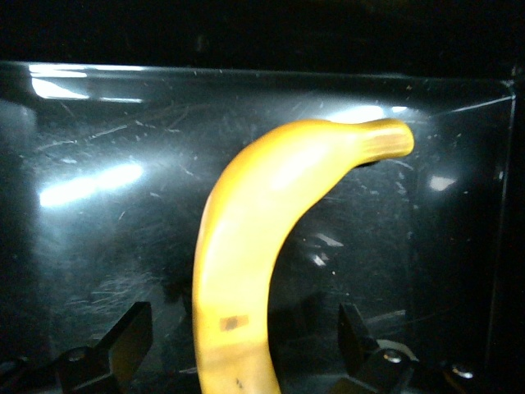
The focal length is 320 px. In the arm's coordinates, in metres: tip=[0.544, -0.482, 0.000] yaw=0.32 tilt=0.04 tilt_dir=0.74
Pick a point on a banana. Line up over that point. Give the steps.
Banana: at (271, 205)
Spot straight below the gripper: (245, 320)
Gap right in the image ≈ 0.013 m
Gap up in the image ≈ 0.062 m
Image right, in the arm's axes = (cos(yaw), sin(yaw)) = (cos(0.32), sin(0.32)) = (0.949, 0.315)
Image up, in the arm's axes = (-sin(yaw), cos(yaw)) = (-0.315, 0.949)
Move = gap right · image right + gap up · image up = 0.013 · (0.949, 0.315) + 0.062 · (-0.315, 0.949) = (-0.007, 0.063) m
Goal = tip + move = (0.544, -0.482) + (-0.007, 0.063) = (0.537, -0.419) m
Length of the move = √((-0.007)² + 0.063²) = 0.063 m
Lined up before the move (within 0.02 m)? 0.063 ≥ 0.02, so no
